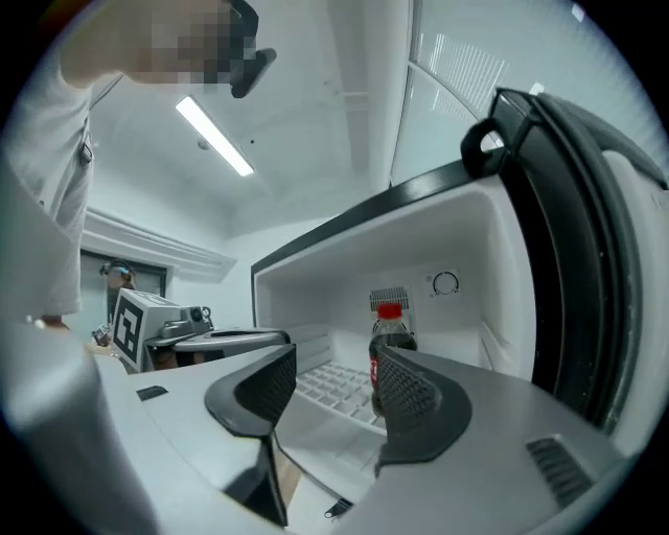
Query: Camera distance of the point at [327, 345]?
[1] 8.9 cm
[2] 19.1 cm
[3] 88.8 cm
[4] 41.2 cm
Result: 4
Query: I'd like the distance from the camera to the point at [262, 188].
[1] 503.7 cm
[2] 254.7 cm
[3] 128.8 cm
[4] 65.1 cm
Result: 2
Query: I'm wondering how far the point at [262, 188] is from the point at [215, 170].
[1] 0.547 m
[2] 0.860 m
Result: 2
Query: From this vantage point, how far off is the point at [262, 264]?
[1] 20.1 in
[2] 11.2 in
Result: 2
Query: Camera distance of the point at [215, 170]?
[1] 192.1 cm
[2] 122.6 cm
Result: 1
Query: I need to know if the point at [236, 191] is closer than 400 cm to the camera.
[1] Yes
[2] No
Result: 1
